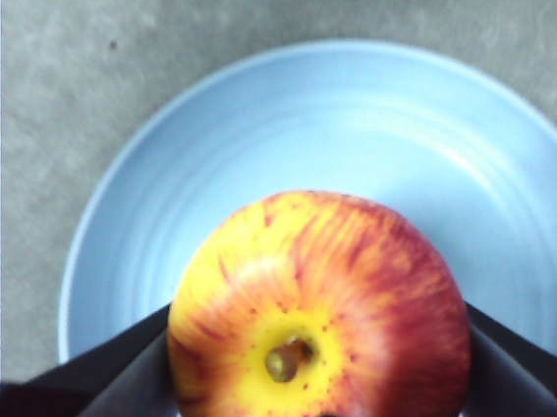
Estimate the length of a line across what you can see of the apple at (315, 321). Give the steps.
Actual size ≈ 6.4 cm
Endpoints: (169, 321), (468, 321)
Apparent size = 468 - 169 = 299 px
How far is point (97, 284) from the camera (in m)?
0.167
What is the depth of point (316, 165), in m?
0.192
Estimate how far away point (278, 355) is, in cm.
8.2
